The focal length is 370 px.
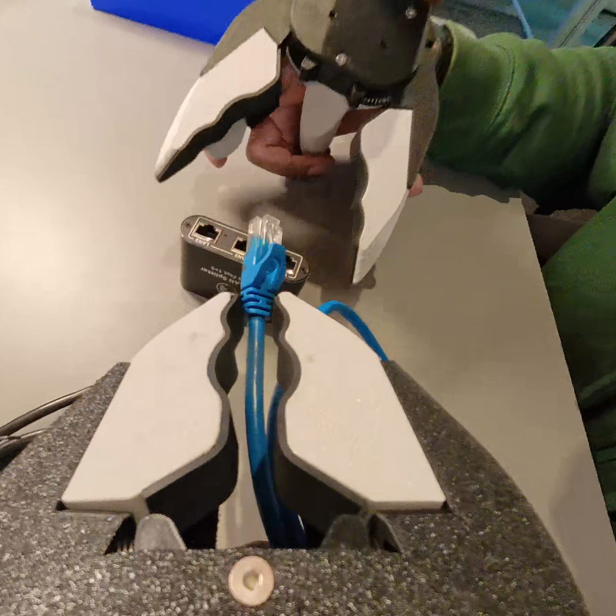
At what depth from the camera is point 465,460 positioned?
74 mm

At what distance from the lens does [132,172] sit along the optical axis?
0.274 metres

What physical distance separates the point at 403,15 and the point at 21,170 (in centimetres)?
26.0

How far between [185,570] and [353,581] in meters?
0.023

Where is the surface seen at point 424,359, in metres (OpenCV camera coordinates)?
(0.076, 0.037, 0.271)

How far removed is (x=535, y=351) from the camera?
1.004 feet

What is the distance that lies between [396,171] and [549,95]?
0.218 m

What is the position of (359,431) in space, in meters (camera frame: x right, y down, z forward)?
(0.010, 0.025, 0.077)

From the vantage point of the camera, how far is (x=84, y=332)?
0.669 ft

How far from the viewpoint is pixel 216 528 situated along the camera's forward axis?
178 millimetres

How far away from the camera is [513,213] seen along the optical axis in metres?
0.385

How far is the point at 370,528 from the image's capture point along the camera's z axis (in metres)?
0.063

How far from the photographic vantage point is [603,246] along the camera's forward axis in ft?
1.072

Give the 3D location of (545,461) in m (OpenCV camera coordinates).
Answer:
(0.149, 0.100, 0.260)

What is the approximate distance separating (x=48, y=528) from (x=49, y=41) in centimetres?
43.1

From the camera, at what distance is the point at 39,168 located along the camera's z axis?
0.250m
